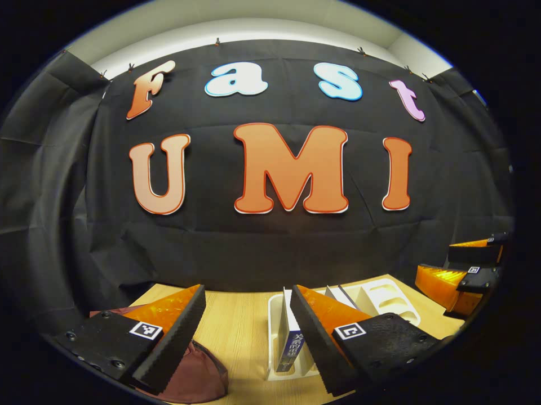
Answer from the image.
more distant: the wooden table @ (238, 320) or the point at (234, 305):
The point at (234, 305).
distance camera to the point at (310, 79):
52.2 cm.
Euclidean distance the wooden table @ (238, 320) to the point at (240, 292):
18.0 cm.
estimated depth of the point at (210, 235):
56.3 cm.
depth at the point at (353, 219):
58.4 cm.
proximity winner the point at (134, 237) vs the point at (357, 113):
The point at (357, 113).
